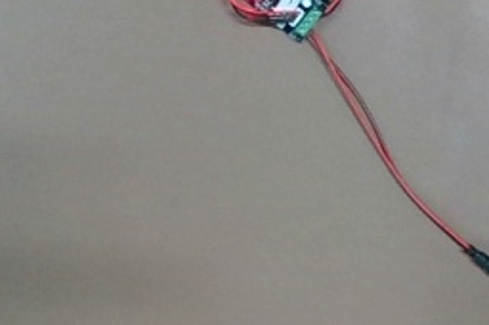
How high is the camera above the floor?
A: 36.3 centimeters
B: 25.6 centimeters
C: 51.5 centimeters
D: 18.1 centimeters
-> C
